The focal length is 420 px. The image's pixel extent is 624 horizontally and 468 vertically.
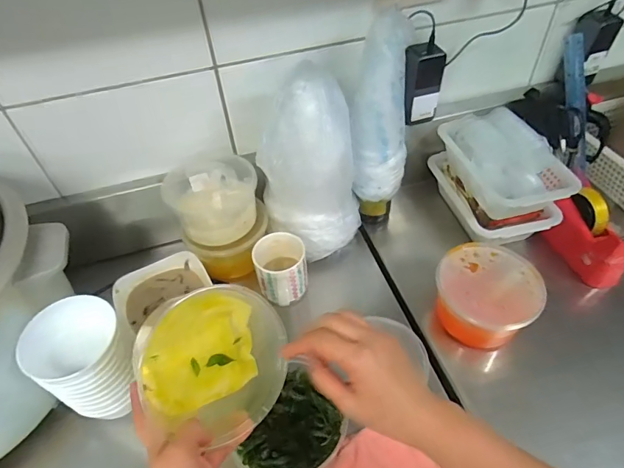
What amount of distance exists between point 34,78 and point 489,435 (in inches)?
28.81

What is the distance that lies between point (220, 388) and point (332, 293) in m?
0.35

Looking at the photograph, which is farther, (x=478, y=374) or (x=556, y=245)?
(x=556, y=245)

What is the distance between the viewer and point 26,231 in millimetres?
503

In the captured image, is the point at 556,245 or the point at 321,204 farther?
the point at 556,245

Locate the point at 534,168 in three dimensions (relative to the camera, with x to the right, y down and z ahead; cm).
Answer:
(37.9, -11.1, 70.9)

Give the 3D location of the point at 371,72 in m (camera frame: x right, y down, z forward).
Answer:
(0.086, -0.231, 0.597)

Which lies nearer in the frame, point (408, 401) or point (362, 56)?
point (408, 401)

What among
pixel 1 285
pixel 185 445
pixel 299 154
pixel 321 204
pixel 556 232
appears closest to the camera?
pixel 185 445

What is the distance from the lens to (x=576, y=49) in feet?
2.11

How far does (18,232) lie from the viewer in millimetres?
498

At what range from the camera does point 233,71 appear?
0.63 meters

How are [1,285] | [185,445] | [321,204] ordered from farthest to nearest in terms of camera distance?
[321,204], [1,285], [185,445]

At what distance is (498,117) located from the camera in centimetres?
73.8

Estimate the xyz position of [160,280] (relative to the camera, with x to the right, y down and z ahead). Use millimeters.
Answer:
(-254, 78, 697)

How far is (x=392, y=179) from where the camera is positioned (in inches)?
28.12

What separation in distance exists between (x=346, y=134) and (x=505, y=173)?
300 mm

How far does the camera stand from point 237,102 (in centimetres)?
66.2

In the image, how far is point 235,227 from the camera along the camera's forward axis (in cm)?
65.9

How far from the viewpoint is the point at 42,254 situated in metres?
0.50

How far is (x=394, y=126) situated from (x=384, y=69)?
9.2 centimetres

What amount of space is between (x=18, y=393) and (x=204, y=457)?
1.021 feet

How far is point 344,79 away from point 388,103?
0.08m
